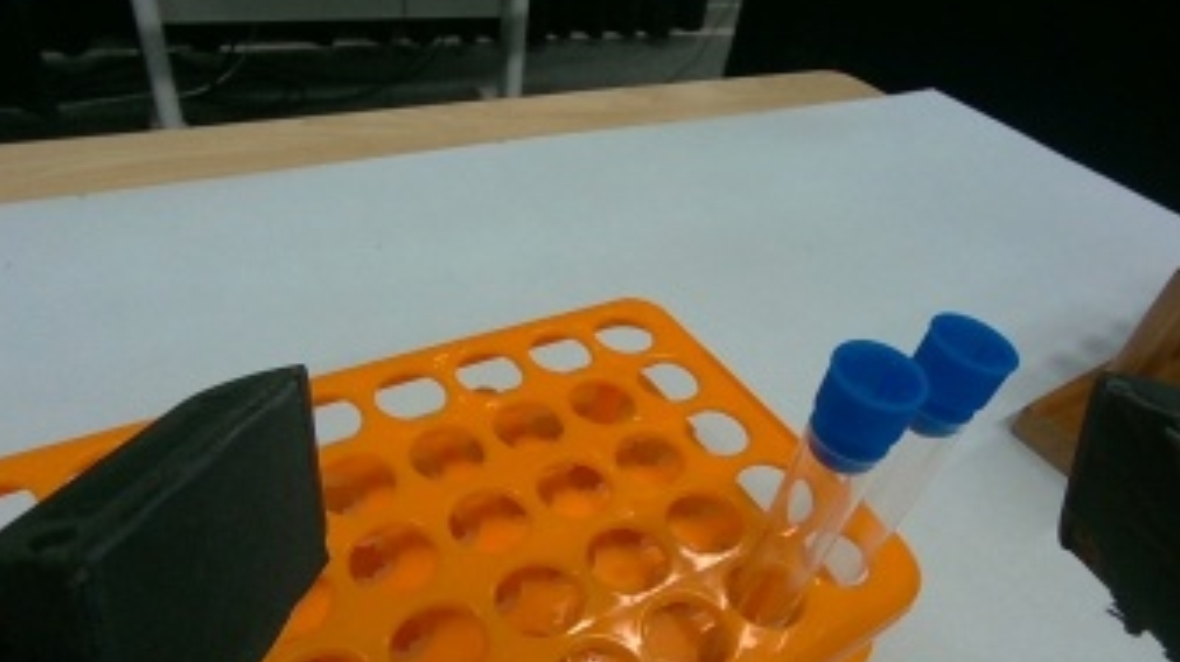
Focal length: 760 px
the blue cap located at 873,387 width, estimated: 1.5 cm.
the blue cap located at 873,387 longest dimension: 2.2 cm.
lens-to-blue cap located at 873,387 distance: 12.4 cm.
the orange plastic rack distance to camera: 14.9 cm.
